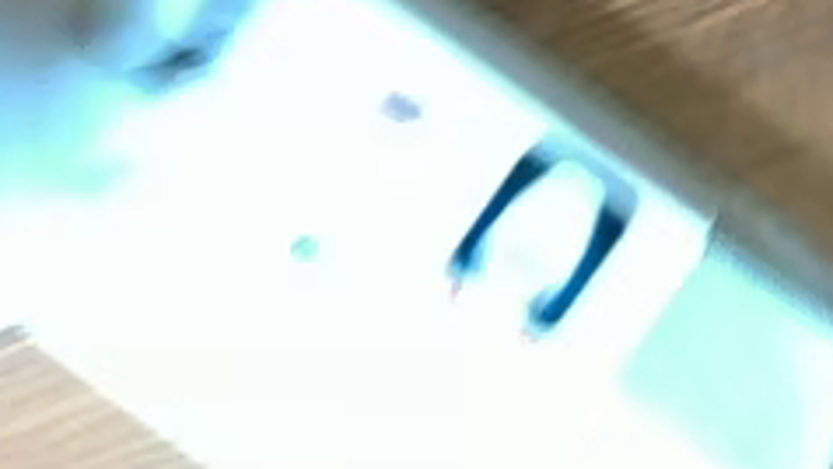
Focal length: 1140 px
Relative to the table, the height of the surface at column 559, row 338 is 24 mm.
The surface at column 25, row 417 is 0 mm above the table.
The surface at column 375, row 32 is 20 mm above the table.
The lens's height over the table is 142 mm.
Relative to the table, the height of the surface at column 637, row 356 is 23 mm.
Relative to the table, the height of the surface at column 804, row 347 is 19 mm.
